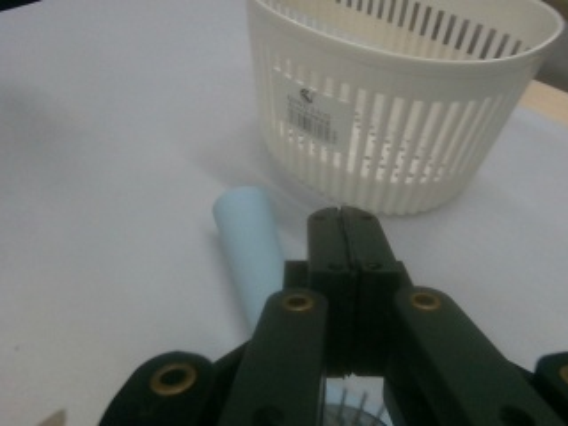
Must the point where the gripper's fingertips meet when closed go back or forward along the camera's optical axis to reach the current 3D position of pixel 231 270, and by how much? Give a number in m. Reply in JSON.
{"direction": "forward", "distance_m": 0.089}

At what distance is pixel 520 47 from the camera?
0.193 metres

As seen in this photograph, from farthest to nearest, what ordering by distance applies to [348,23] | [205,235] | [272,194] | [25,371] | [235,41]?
[235,41] > [348,23] > [272,194] > [205,235] > [25,371]

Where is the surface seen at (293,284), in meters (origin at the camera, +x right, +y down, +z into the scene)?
(0.002, 0.016, 0.084)

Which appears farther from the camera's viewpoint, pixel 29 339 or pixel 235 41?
pixel 235 41

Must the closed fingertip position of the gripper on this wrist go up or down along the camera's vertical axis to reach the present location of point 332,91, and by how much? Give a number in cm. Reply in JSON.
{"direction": "up", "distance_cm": 6.2}

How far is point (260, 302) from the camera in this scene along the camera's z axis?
7.09 inches

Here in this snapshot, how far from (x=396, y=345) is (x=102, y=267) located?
18.2 centimetres

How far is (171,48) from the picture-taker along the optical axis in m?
0.363

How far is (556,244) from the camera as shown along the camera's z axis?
8.51 inches

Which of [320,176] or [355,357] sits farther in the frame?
[320,176]

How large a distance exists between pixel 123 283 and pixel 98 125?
14.3 cm

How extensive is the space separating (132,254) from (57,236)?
0.046 meters

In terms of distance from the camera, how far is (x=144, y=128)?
0.286 m

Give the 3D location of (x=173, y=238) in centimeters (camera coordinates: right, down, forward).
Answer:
(-6.2, 1.4, 22.0)

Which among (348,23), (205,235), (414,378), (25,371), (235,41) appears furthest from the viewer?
(235,41)

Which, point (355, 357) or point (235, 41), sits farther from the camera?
point (235, 41)

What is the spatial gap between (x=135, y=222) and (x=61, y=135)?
107mm

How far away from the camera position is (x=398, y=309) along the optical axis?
0.068 meters

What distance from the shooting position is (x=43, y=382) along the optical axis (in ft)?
0.557

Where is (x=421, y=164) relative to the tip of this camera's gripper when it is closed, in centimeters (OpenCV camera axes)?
(5.5, -3.1, 8.1)

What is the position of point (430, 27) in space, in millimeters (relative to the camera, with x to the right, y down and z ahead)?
(90, -113, 230)

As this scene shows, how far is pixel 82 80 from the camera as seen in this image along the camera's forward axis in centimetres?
32.6

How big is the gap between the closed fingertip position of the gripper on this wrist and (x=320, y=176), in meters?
0.116

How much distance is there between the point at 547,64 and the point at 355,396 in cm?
200.9

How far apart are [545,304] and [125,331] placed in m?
0.210

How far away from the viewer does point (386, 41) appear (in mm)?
259
